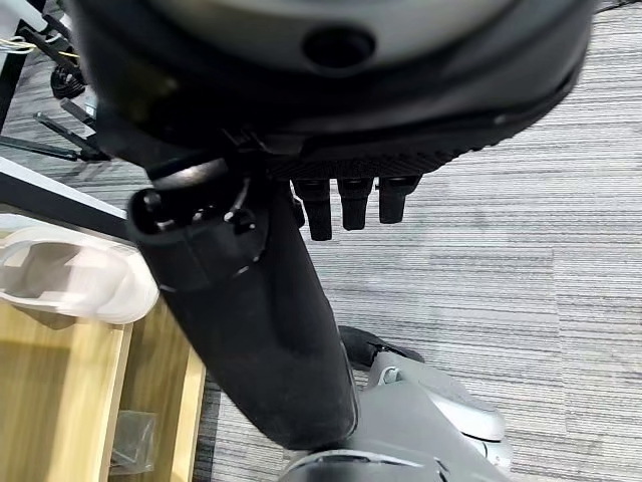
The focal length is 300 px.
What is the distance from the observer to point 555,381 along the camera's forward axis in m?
0.525

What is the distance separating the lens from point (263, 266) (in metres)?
0.065

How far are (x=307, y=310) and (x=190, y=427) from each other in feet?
2.008

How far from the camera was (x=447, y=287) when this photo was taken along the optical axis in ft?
1.964

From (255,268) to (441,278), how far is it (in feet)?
1.977

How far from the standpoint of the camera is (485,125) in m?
0.049

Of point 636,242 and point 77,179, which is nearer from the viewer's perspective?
point 636,242

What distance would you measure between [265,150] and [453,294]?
612 millimetres

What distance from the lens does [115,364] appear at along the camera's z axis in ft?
1.234

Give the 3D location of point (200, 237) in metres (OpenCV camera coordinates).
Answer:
(-0.022, -0.002, 0.056)

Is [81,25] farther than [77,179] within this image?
No

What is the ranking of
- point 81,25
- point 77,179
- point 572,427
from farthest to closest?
point 77,179
point 572,427
point 81,25

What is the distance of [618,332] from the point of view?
1.705 ft

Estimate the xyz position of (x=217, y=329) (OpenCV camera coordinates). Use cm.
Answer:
(-2.3, 1.8, 6.8)

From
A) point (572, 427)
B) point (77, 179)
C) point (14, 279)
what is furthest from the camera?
point (77, 179)

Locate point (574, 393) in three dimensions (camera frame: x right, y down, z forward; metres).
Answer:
(0.439, 0.245, 0.515)

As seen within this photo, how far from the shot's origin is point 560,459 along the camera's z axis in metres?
0.498

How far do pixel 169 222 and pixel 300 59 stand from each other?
4.0 cm

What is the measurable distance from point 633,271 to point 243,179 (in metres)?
0.752

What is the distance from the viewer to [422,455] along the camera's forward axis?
140 mm

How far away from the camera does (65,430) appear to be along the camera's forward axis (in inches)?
14.29

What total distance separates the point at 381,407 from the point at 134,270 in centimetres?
33.4

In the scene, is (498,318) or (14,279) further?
(498,318)
